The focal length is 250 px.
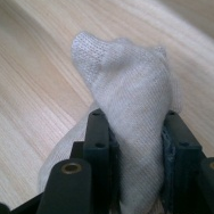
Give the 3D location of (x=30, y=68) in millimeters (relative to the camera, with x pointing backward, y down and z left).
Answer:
(-168, -26, 52)

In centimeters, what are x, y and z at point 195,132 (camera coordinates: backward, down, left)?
(-12.7, 1.3, -4.6)

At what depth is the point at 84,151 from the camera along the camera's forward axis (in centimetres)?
7.4

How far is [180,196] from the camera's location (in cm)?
7.6

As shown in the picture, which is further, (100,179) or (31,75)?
(31,75)

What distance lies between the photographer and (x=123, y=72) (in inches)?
3.66

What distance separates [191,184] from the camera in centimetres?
7.5

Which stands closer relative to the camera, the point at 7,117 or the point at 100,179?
the point at 100,179

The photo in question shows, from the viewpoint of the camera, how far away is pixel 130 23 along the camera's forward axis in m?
0.149

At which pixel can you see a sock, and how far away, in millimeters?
(129, 93), 90 millimeters

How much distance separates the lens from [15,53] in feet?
0.571

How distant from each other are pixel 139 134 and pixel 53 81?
0.092 metres

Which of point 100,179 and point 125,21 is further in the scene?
point 125,21

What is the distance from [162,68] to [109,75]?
2.0 cm

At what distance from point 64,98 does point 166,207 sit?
9.6 cm

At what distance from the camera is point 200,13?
13.5 cm

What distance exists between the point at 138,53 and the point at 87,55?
19 millimetres

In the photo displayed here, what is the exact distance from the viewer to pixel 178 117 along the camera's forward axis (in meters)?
0.093
